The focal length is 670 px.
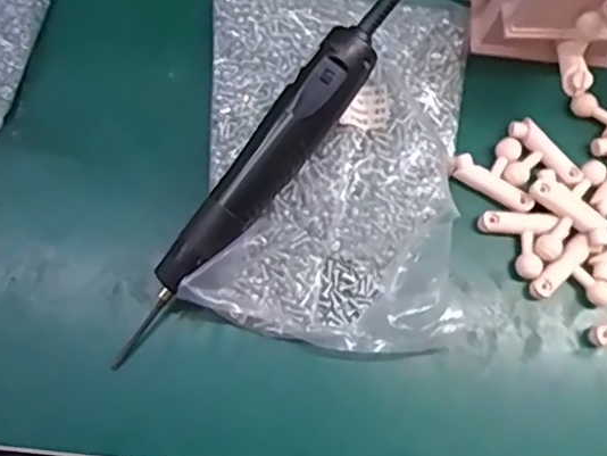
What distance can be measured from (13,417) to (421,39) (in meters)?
0.382

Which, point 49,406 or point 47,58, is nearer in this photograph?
point 49,406

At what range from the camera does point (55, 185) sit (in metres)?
0.465

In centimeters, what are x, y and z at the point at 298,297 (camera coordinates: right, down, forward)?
(-0.3, 4.6, 44.9)

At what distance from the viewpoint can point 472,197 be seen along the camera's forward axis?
47.9cm

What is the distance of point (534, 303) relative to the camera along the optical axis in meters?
0.467

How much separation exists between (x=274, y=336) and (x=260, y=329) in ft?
0.034

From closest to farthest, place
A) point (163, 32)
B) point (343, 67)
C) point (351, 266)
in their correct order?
point (343, 67) → point (351, 266) → point (163, 32)

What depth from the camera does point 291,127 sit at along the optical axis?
0.407 m

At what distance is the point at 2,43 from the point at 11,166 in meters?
0.085

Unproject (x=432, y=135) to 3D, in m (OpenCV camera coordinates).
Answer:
(0.091, -0.065, 0.470)

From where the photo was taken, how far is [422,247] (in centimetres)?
42.8

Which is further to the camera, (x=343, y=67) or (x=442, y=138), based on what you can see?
(x=442, y=138)

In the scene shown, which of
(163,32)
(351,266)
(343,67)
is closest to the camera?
(343,67)

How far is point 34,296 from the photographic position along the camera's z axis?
0.451 metres

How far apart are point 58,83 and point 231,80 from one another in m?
0.126

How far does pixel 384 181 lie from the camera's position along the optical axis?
1.483 feet

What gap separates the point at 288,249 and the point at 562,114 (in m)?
0.238

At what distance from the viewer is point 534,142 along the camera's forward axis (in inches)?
18.96

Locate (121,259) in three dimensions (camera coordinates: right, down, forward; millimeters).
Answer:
(-125, 22, 455)

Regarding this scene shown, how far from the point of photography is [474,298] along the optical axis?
459 millimetres

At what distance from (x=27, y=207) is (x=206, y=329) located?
15.2cm
